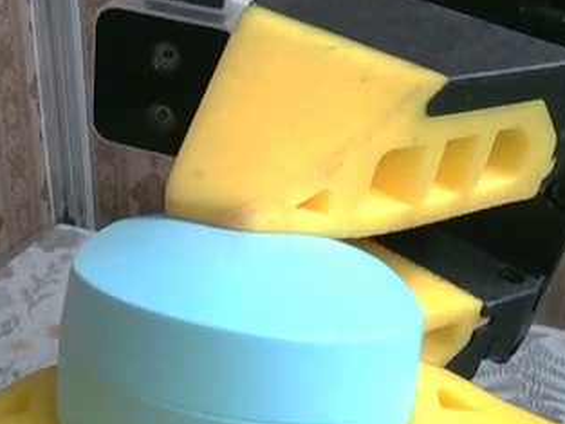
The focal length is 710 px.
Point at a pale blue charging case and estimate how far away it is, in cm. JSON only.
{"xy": [239, 368], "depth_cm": 6.2}
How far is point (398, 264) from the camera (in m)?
0.139
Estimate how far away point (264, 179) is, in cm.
9.2
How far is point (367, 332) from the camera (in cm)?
6.5
